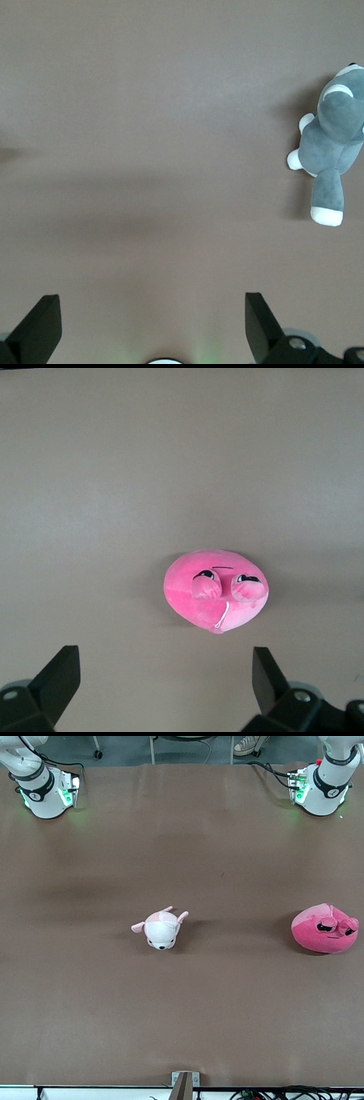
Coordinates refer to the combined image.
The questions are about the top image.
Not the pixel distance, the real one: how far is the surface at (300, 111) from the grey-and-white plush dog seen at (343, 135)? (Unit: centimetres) Approx. 12.9 cm
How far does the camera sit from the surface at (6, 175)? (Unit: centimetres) Approx. 64.5 cm
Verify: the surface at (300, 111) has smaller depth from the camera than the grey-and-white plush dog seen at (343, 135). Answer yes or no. No
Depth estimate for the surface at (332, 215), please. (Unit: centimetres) Approx. 53.7 cm
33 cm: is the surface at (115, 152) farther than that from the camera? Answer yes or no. Yes
